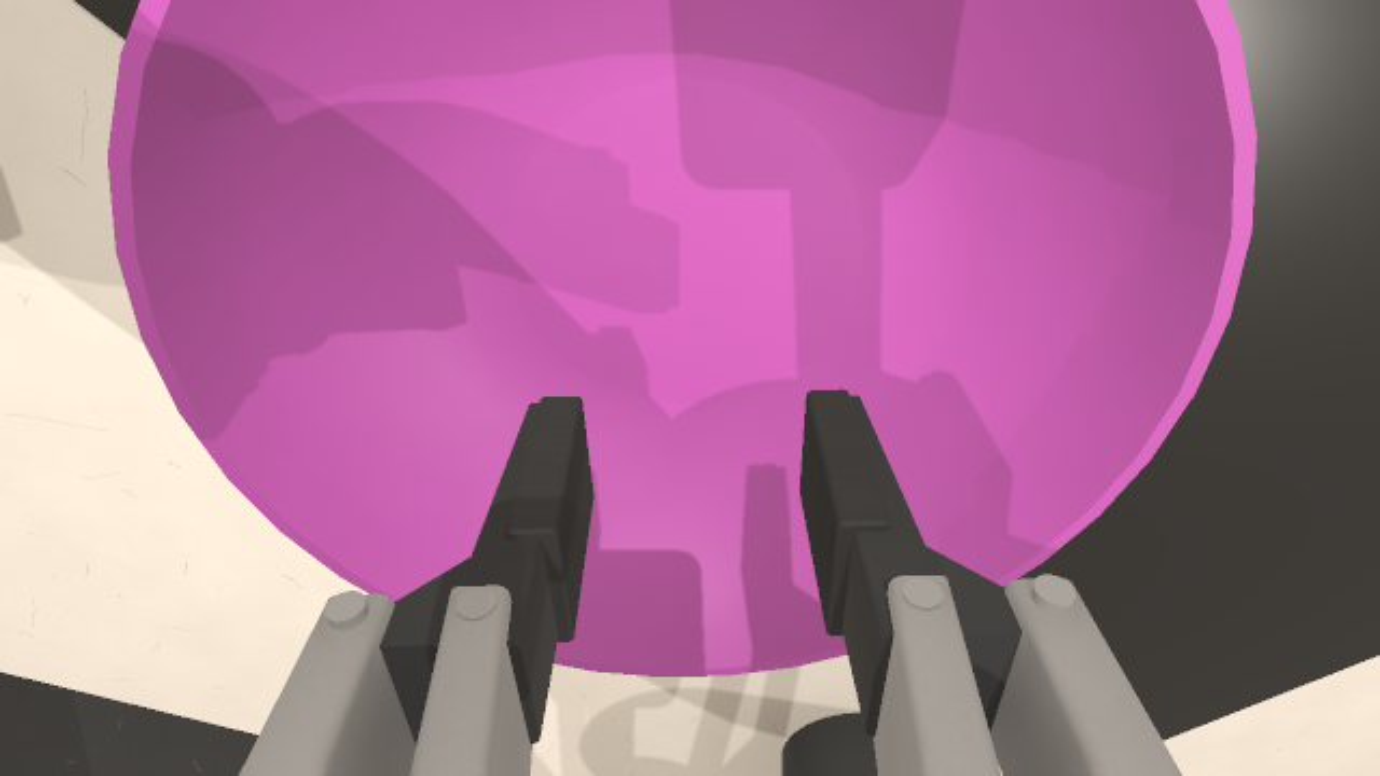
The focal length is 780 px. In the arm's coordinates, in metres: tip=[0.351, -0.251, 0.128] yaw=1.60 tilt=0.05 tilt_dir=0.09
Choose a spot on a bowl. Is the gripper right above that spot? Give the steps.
Bowl: pixel (680, 272)
Where the gripper would land: (691, 304)
Gap right in the picture ~ -0.002 m
Gap up in the picture ~ 0.008 m
Picture right, in the arm's axes = (cos(yaw), sin(yaw)) = (cos(1.60), sin(1.60)) = (-0.029, 1.000)
Picture up, in the arm's axes = (-sin(yaw), cos(yaw)) = (-1.000, -0.029)
Move = gap right * picture right + gap up * picture up = -0.002 * (-0.029, 1.000) + 0.008 * (-1.000, -0.029) = (-0.008, -0.002) m
Target = tip + move = (0.351, -0.251) + (-0.008, -0.002) = (0.343, -0.253) m
Distance to move = sqrt((-0.008)**2 + (-0.002)**2) = 0.008 m
Lined up (within 0.02 m)? 0.008 < 0.02, so yes
